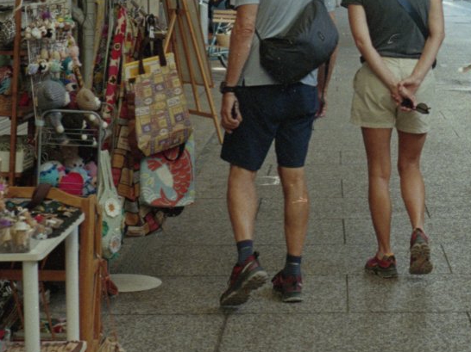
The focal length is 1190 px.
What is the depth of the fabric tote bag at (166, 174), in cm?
543.0
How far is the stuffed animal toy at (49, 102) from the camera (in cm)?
503.9
